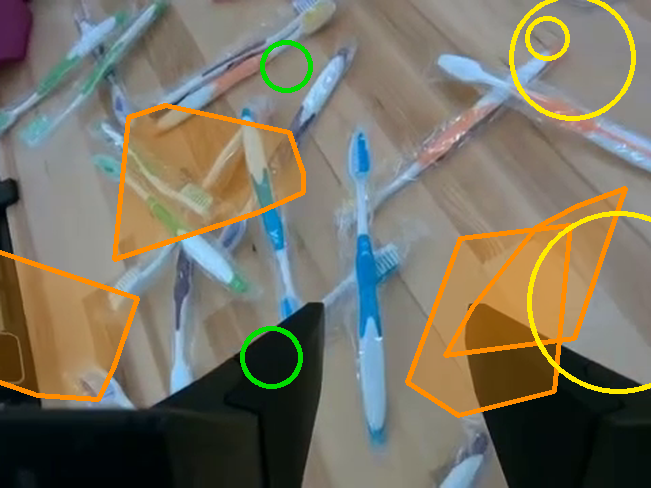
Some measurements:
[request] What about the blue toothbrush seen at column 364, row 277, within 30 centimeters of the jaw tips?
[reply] Yes
